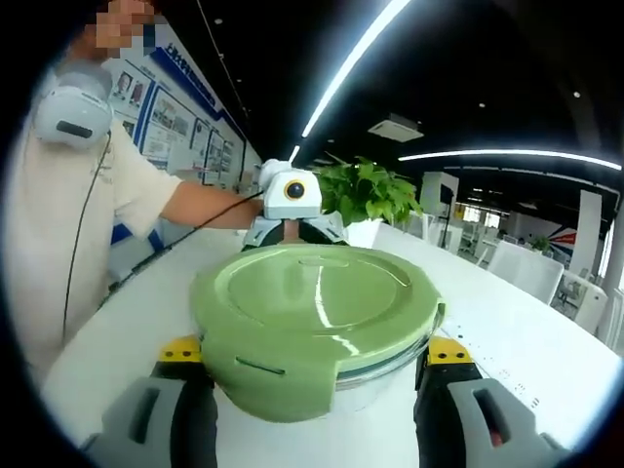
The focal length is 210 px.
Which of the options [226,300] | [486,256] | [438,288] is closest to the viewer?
[226,300]

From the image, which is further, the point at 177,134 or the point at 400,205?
the point at 177,134

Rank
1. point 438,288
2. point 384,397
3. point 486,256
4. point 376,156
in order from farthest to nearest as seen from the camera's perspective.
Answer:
1. point 376,156
2. point 486,256
3. point 438,288
4. point 384,397

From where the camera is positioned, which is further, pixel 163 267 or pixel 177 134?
pixel 177 134

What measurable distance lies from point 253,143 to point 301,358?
6942mm

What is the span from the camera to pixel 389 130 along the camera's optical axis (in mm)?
3744

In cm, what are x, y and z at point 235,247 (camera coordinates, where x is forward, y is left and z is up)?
(56.3, 24.9, -1.7)

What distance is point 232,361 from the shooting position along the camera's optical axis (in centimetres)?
6.1

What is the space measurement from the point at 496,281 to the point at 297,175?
0.827 m

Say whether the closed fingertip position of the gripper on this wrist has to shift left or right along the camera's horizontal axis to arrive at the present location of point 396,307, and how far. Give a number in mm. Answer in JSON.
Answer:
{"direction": "right", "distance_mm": 26}

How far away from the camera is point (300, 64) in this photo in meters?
2.210

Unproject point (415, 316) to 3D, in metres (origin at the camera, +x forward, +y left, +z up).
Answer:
(0.082, -0.042, -0.034)

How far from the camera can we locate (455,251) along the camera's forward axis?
12.668 ft

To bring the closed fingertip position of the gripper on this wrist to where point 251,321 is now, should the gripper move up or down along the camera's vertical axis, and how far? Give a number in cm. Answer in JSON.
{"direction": "up", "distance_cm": 2.2}

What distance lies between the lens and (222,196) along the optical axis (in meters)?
0.334

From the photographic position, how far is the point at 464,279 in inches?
22.44

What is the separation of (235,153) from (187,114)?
3.229m

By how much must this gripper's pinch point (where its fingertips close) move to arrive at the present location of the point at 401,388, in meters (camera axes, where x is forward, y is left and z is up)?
(0.051, -0.079, -0.112)

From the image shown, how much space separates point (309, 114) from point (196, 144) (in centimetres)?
266.9

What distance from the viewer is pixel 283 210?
0.264 metres

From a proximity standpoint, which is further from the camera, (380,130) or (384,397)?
(380,130)

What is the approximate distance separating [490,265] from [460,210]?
17.753 ft

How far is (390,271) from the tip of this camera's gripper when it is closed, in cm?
5.1

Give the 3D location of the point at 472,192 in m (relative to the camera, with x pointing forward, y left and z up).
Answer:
(4.729, -4.384, 1.417)

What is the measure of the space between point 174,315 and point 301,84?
12.631 ft

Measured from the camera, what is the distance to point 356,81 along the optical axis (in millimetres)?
2465

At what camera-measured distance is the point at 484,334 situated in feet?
0.892
